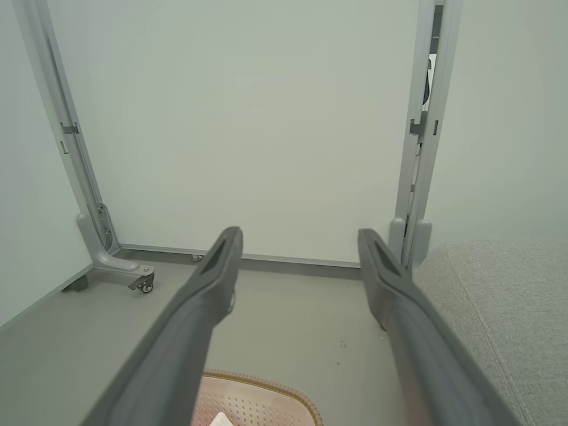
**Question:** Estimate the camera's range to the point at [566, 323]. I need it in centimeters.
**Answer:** The point at [566, 323] sits about 29.1 cm away.

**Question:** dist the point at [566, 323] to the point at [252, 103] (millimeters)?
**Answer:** Around 726 mm.

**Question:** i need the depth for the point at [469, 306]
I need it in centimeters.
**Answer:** 36.3 cm, roughly.

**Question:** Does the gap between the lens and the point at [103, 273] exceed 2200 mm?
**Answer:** No.

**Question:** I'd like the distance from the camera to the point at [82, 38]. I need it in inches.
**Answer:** The camera is 30.5 in from the point at [82, 38].

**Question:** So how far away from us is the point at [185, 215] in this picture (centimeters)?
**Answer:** The camera is 94.3 cm from the point at [185, 215].

